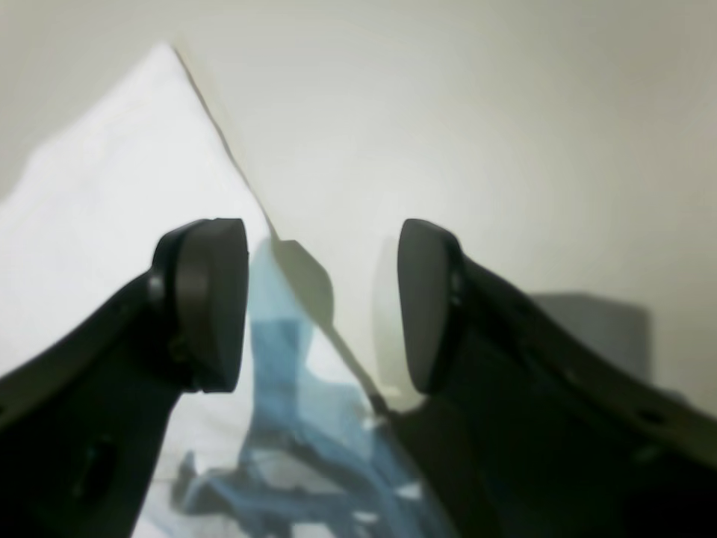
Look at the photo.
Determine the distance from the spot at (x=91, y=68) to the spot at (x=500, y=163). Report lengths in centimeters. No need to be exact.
18 cm
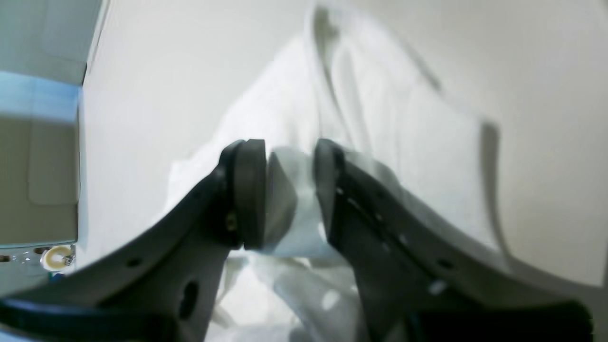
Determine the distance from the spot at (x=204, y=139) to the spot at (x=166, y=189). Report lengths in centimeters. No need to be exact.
8 cm
